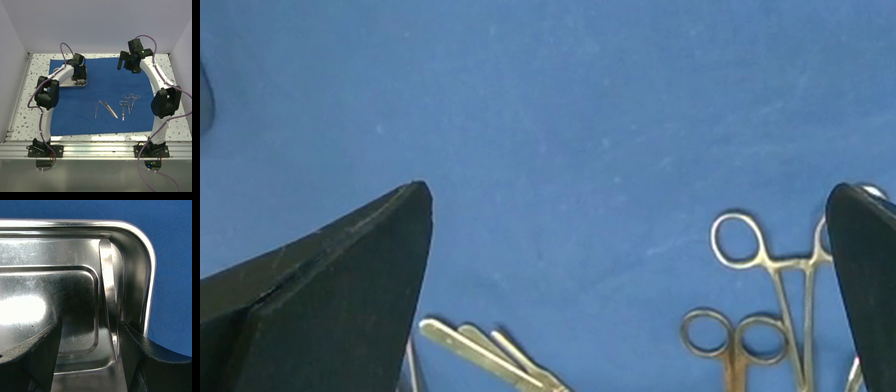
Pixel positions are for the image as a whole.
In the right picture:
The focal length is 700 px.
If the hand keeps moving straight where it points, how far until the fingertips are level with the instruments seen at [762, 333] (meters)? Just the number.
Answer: 0.051
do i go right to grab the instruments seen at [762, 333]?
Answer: yes
